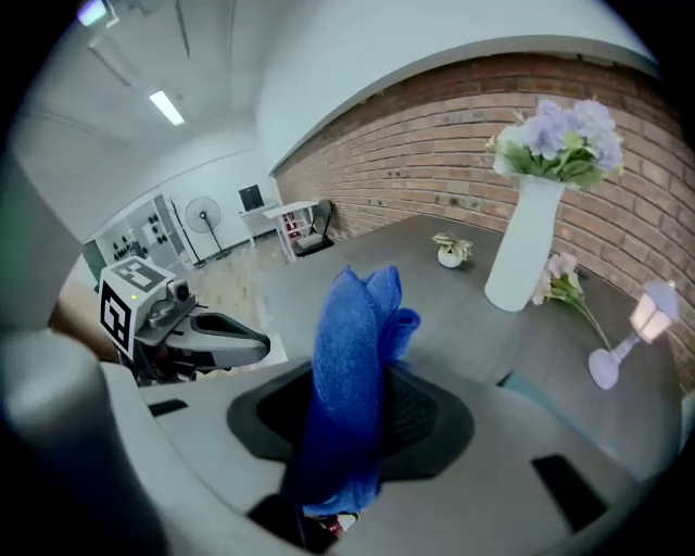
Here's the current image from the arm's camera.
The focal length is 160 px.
I'd like to know which is nearer the camera: the point at (255,182) or the blue cloth @ (354,346).

The blue cloth @ (354,346)

nearer the camera? the point at (464,348) or the point at (338,337)

The point at (338,337)

Farther one, the point at (214,266) or the point at (492,274)?

The point at (214,266)

Let me know whether the point at (417,301) is farther from the camera than 6 inches.

Yes

Compute the norm of the vector from the point at (255,182) to the blue cloth @ (354,346). Measure in inches. Round it. Write numbers in words.

One hundred seventy-five inches

Depth of the point at (301,250) from the viewer in inches? Round it. Write numbers in words.

Sixty-four inches

How far do you reckon the point at (492,274) is from the point at (301,250) in inches? Round it. Write numbers in words.

Sixty-two inches

